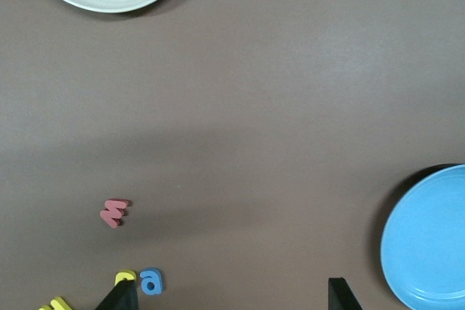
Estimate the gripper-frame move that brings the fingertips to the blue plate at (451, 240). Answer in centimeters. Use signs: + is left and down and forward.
[-25.6, 5.9, 22.6]
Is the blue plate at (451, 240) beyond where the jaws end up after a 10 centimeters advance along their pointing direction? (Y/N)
Y
